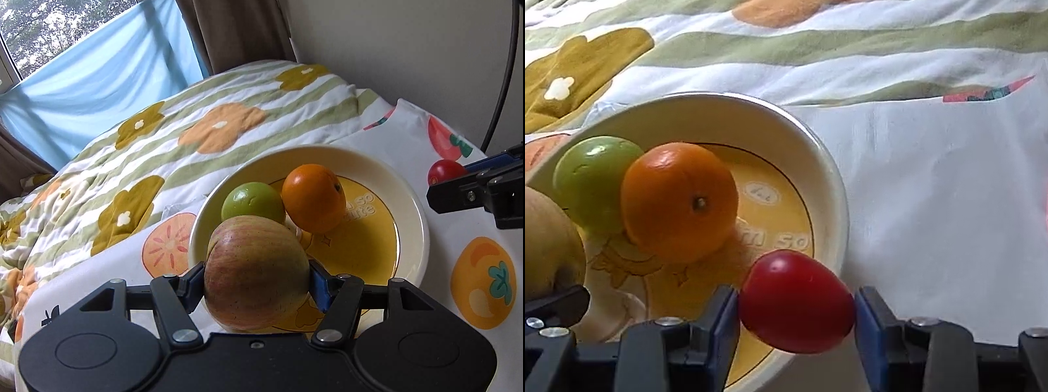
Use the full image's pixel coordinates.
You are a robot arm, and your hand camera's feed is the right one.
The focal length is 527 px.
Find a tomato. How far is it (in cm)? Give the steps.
Location: (798, 301)
Endpoints: (745, 276), (847, 334)
Span in the image = sqrt((847 - 745)^2 + (334 - 276)^2) = 117 px
Real span: about 3.2 cm
Depth = focal length * real span / span in the image = 527 * 3.2 / 117 = 14.4 cm
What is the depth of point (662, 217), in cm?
23.7
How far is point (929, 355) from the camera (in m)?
0.086
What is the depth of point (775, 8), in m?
0.736
